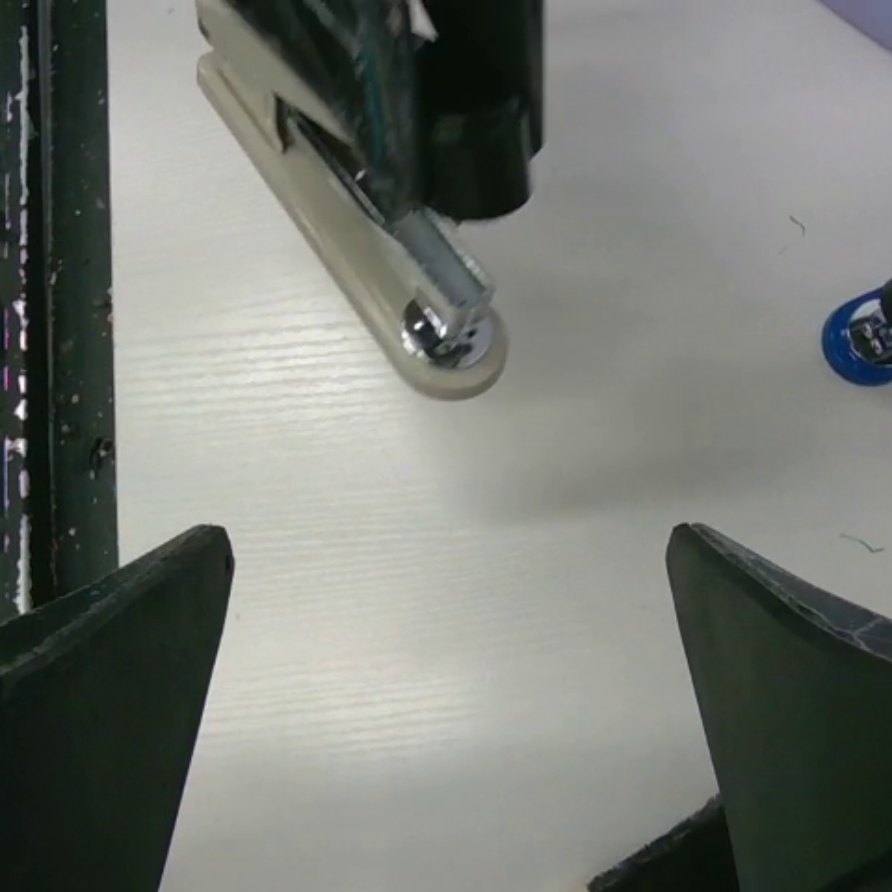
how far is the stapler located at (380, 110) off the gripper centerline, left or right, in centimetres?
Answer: left by 1.5
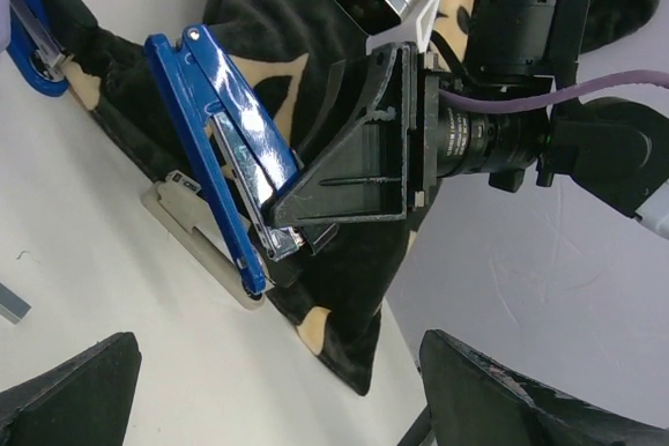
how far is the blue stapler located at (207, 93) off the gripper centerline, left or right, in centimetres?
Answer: left by 3.9
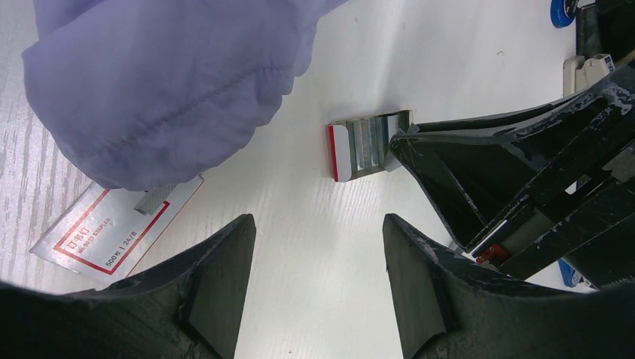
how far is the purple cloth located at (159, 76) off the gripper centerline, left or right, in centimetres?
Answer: left by 5.0
